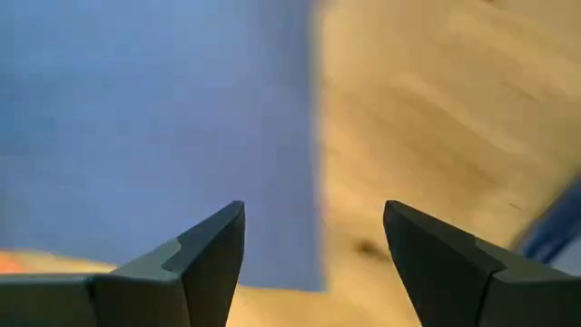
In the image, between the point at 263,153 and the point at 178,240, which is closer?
the point at 178,240

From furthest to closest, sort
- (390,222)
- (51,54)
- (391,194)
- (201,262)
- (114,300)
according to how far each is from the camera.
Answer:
(51,54) > (391,194) > (390,222) > (201,262) > (114,300)

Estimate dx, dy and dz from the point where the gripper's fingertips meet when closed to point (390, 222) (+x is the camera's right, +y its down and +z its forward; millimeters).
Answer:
(23, 1, -9)

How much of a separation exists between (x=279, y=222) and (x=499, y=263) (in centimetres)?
9.2

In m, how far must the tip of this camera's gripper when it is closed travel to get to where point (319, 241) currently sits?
0.031

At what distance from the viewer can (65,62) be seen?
15.5cm

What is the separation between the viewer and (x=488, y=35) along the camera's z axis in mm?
102

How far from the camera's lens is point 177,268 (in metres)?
0.059

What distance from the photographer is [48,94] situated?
0.533 ft

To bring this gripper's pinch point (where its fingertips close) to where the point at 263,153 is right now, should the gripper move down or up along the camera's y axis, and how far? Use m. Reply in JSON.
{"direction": "up", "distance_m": 0.024}

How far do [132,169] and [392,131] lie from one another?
0.132m

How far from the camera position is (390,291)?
0.130 meters

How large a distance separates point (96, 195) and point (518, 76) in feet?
0.680

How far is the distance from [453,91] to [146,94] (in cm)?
13.7

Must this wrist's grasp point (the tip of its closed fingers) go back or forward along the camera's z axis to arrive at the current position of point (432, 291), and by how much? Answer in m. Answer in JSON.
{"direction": "back", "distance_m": 0.032}

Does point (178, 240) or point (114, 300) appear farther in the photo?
point (178, 240)

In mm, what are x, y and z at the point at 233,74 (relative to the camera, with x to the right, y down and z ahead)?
(-25, -40, 131)

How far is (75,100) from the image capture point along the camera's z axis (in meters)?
0.158

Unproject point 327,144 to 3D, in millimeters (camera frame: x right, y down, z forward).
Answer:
(15, -8, 126)

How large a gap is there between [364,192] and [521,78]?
0.069m

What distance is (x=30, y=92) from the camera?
6.52 inches

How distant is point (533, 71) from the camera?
0.101 metres

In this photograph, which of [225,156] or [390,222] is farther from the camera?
[225,156]

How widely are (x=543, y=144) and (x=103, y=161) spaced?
0.661 ft

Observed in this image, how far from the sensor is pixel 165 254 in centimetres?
6.5

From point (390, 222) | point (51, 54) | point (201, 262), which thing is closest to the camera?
point (201, 262)

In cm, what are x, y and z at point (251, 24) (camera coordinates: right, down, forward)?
(-1.7, -6.0, 12.4)
